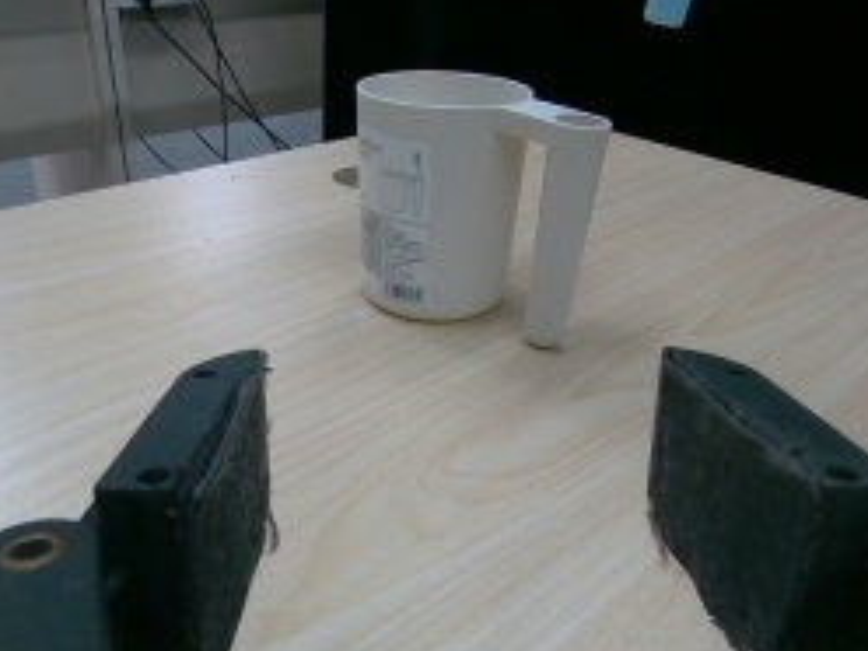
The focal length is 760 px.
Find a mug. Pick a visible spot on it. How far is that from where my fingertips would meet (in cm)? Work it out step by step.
Where the fingertips would meet: pixel (467, 401), depth ~ 11.4 cm
Mug: pixel (432, 194), depth ~ 31.1 cm
Ahead = object depth - fingertip depth = 31.1 - 11.4 = 19.7 cm
Right of the fingertips ~ 0.2 cm
Down from the fingertips ~ -7.2 cm
Distance = sqrt(ahead**2 + right**2 + down**2) = sqrt(19.7**2 + 0.2**2 + (-7.2)**2) = 21.0 cm
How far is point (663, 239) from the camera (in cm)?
44.9
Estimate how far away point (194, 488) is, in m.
0.07
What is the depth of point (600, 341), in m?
0.34
